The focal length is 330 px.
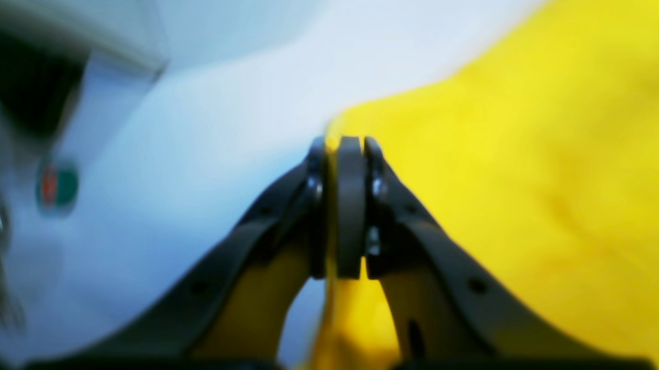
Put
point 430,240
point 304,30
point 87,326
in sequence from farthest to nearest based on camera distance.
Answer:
point 87,326 → point 304,30 → point 430,240

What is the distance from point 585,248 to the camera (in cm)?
15.3

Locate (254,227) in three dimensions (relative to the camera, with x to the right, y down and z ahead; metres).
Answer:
(-0.018, 0.010, 0.080)

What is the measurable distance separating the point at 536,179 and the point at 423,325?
128 millimetres

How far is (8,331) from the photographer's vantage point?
1.372 feet

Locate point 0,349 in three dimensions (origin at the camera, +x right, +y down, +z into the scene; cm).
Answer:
(-41.1, 20.6, 42.5)

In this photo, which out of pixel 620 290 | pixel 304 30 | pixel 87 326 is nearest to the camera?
pixel 620 290

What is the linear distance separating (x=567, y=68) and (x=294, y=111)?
0.524 feet

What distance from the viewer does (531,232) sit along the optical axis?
0.163 m

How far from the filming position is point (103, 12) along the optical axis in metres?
0.275

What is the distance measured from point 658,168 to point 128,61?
1.249ft

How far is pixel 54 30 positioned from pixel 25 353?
1.226 ft

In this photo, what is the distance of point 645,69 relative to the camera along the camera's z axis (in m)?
0.148

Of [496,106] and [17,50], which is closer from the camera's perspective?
[496,106]

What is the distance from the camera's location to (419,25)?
0.192 m

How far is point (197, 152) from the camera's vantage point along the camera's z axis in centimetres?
27.5

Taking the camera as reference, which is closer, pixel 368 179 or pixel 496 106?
pixel 368 179

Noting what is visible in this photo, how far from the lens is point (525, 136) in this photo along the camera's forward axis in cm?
16.8

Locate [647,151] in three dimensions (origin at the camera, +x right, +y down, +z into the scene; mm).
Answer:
(147, -15, 146)

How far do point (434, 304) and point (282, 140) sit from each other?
0.184 meters

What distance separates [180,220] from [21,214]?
11.74 inches

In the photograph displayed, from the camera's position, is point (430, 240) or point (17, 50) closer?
point (430, 240)

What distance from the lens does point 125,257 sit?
0.315 meters
